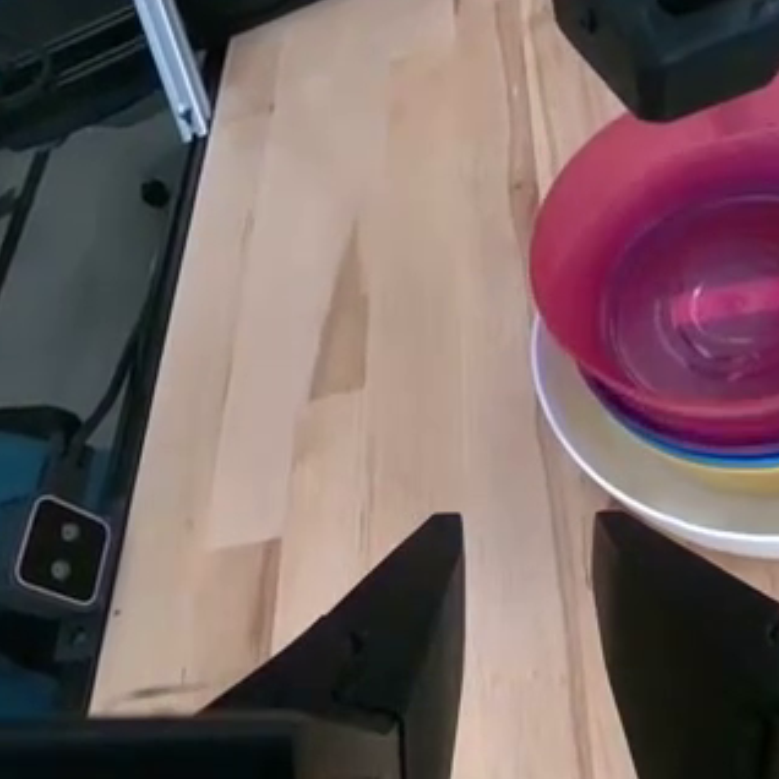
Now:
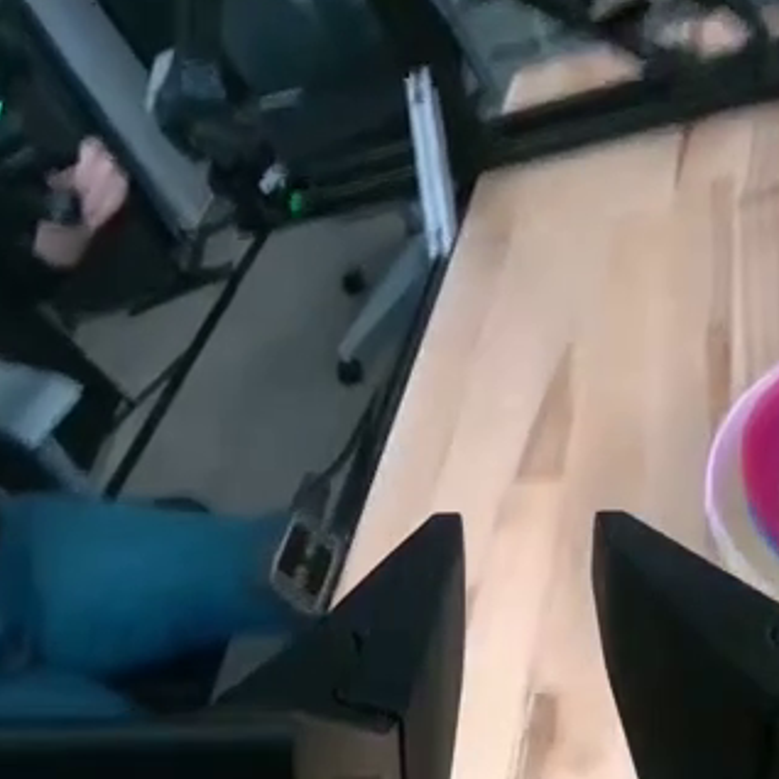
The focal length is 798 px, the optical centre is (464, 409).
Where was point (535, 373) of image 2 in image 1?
[320, 263]
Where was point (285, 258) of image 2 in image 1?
[71, 177]
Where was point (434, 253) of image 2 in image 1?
[189, 136]
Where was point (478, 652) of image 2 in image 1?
[295, 616]
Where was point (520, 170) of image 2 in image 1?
[275, 26]
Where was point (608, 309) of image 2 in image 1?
[395, 172]
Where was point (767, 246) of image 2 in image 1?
[565, 67]
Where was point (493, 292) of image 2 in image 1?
[261, 173]
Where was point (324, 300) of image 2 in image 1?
[128, 214]
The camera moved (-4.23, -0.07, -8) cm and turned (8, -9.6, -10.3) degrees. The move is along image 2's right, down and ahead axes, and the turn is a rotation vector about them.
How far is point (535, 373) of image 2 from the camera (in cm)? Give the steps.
In image 1: (320, 263)
Lens distortion: small
Without the rotation = (320, 263) rotated by (-8, 9.6, 10.3) degrees = (474, 366)
Disparity in x = 474 − 535 = -61 px
Pixels from centre = 474 − 464 = 10 px
Depth = (focal length × move right − pixels from centre × move ahead) ÷ disparity = (798 × (-4.23) − 10 × (-8)) ÷ (-61) = (-3375.54 − (-80)) ÷ (-61) = -3295.54 ÷ (-61) = 54.0 cm
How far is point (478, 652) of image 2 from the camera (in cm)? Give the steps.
In image 1: (295, 616)
Lens distortion: small
Without the rotation = (295, 616) rotated by (-8, 9.6, 10.3) degrees = (381, 710)
Disparity in x = 381 − 478 = -97 px
Pixels from centre = 381 − 464 = -83 px
Depth = (focal length × move right − pixels from centre × move ahead) ÷ disparity = (798 × (-4.23) − (-83) × (-8)) ÷ (-97) = (-3375.54 − 664) ÷ (-97) = -4039.54 ÷ (-97) = 41.6 cm
